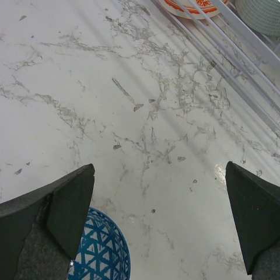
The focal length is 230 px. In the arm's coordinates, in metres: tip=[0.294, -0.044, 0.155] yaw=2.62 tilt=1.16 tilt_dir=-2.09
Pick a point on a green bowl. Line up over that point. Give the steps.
Green bowl: at (275, 11)
Going straight down, the gripper lands at: (160, 187)
Offset right in the picture ~ 0.152 m
Offset up in the picture ~ 0.221 m
Picture right, in the arm's axes = (cos(yaw), sin(yaw)) = (cos(2.62), sin(2.62)) = (-0.867, 0.498)
Picture up, in the arm's axes = (-sin(yaw), cos(yaw)) = (-0.498, -0.867)
Move = offset right * picture right + offset up * picture up = 0.152 * (-0.867, 0.498) + 0.221 * (-0.498, -0.867) = (-0.242, -0.116) m
Goal = tip + move = (0.294, -0.044) + (-0.242, -0.116) = (0.052, -0.160) m
Distance to move = sqrt((-0.242)**2 + (-0.116)**2) = 0.268 m
Already lined up (within 0.02 m)? 0.268 >= 0.02, so no
